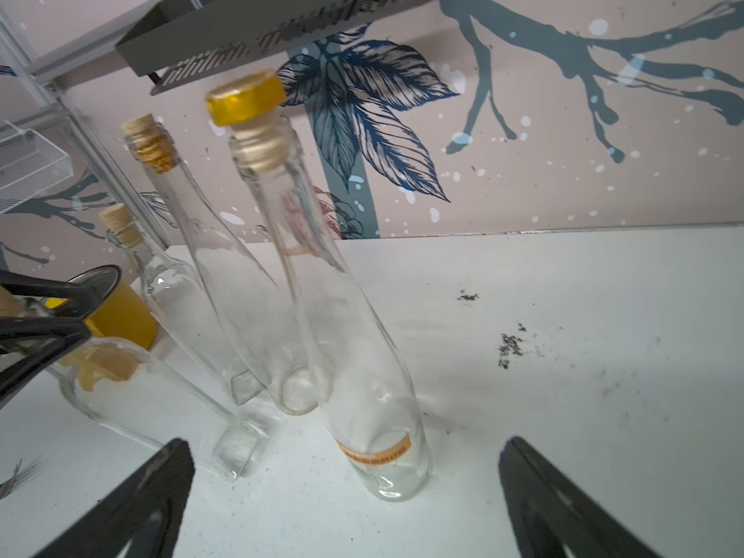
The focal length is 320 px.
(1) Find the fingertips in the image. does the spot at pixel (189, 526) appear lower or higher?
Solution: The spot at pixel (189, 526) is lower in the image.
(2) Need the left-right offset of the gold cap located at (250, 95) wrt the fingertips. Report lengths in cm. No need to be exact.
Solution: Looks like 3 centimetres left.
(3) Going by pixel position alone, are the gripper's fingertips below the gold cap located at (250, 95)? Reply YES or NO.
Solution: YES.
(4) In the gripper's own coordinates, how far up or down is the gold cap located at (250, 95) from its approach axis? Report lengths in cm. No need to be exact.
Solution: The gripper's vertical error to the gold cap located at (250, 95), expressed in its own frame, is 9 centimetres up.
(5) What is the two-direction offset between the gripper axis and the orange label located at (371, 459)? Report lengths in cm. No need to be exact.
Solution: It's 2 centimetres right and 13 centimetres down in the gripper's frame.
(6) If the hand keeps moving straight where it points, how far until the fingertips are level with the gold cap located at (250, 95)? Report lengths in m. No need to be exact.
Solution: About 0.06 metres, forward only.
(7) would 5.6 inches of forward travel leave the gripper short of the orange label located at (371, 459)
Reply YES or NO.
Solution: NO
